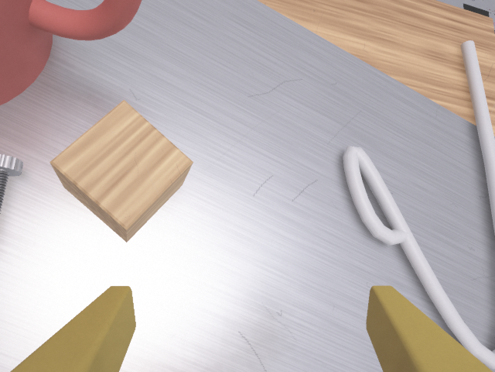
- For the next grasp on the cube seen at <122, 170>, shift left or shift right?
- Left
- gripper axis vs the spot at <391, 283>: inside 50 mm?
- No
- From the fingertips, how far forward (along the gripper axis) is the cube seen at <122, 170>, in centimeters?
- 2.4 cm
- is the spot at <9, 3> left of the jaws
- Yes
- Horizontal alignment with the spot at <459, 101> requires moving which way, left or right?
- Right
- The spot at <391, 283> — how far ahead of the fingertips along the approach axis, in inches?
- 2.2 in
